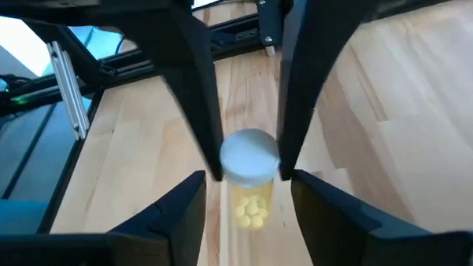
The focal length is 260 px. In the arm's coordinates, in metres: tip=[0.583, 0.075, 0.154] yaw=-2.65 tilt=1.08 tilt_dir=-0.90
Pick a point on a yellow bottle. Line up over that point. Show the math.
Yellow bottle: at (249, 150)
Spot straight below the gripper: (253, 179)
Error right in the image ≈ 0.004 m
Error up in the image ≈ 0.000 m
Image right, in the arm's axes = (cos(yaw), sin(yaw)) = (cos(-2.65), sin(-2.65)) = (-0.882, -0.472)
Image up, in the arm's axes = (-sin(yaw), cos(yaw)) = (0.472, -0.882)
Move = error right · image right + error up · image up = 0.004 · (-0.882, -0.472) + 0.000 · (0.472, -0.882) = (-0.004, -0.002) m
Goal = tip + move = (0.583, 0.075) + (-0.004, -0.002) = (0.579, 0.073) m
Distance to move = √((-0.004)² + (-0.002)²) = 0.004 m
Lined up to begin with (within 0.02 m)? 0.004 < 0.02, so yes
